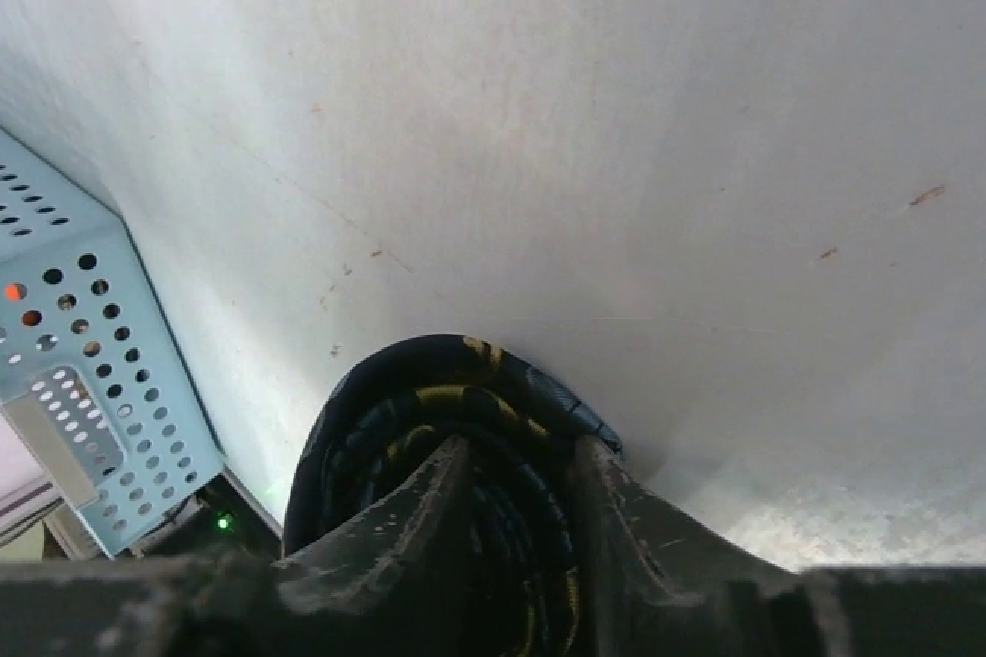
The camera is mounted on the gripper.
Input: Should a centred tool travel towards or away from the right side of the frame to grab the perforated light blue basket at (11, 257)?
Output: away from
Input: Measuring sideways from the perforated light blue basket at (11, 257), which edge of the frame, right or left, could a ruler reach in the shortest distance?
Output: left
